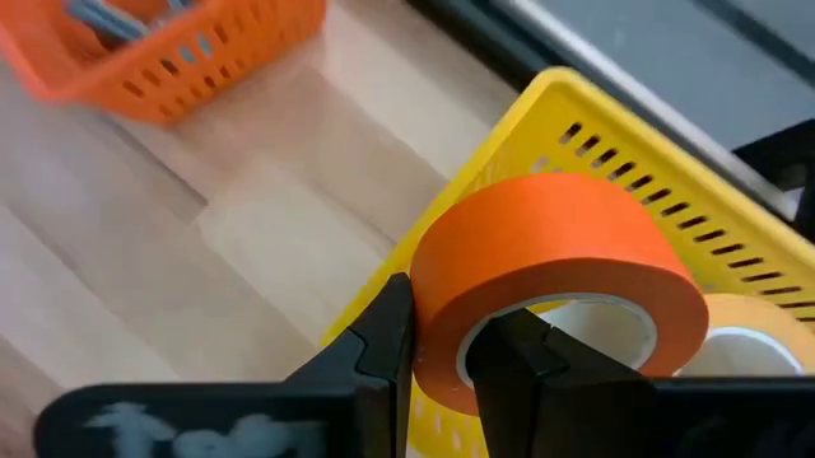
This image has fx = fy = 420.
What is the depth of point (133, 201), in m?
0.17
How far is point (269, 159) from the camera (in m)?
0.18
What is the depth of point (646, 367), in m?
0.10
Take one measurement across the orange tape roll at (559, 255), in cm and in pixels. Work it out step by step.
True size ≈ 5.2 cm
Edge pixels: (416, 311), (678, 259)
Size in the image = sqrt((678 - 416)^2 + (311 - 259)^2) = 267 px
